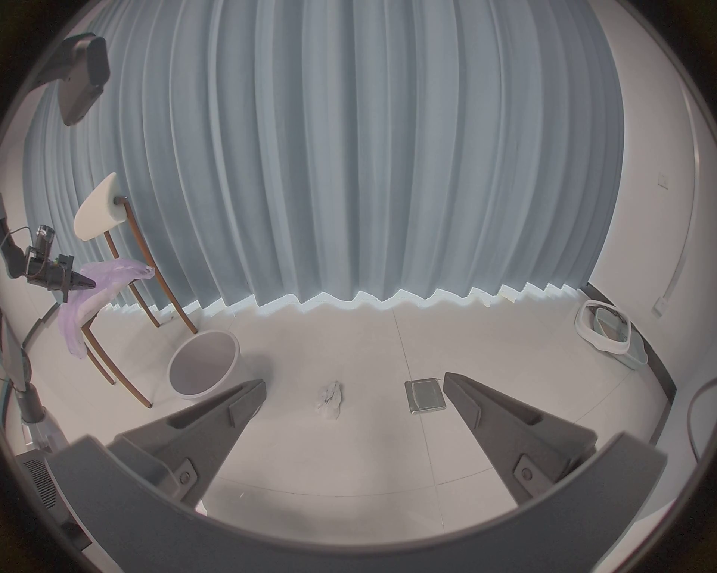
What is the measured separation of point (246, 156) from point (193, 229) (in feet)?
1.456

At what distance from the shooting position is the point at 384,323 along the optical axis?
83.1 centimetres

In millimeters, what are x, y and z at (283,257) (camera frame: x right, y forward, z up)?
(-328, 825, 135)

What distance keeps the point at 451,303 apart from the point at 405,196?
0.571 metres

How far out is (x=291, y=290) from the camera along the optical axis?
935 millimetres

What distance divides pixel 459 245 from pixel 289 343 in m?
0.826

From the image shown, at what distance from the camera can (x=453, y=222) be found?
0.707 meters

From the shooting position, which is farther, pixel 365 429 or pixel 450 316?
pixel 450 316

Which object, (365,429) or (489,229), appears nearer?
(365,429)

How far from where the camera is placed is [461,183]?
60.9 cm

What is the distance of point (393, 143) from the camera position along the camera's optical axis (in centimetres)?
53.3

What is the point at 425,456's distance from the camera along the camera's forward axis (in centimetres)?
40.1

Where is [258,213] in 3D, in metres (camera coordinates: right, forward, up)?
(-0.399, 0.706, 0.299)

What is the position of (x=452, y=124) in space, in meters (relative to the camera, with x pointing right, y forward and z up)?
(0.322, 0.485, 0.550)

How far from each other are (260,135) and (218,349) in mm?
758

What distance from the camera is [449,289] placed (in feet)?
2.960

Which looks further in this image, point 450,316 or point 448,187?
point 450,316

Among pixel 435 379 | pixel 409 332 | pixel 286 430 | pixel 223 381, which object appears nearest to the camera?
pixel 223 381

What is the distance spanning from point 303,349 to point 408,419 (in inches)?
17.92

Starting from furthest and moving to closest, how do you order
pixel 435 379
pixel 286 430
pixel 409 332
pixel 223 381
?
pixel 409 332 > pixel 435 379 > pixel 286 430 > pixel 223 381

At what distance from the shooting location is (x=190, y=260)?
76.3cm

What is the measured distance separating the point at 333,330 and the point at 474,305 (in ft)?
2.324

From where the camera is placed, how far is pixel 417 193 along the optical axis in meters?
0.664
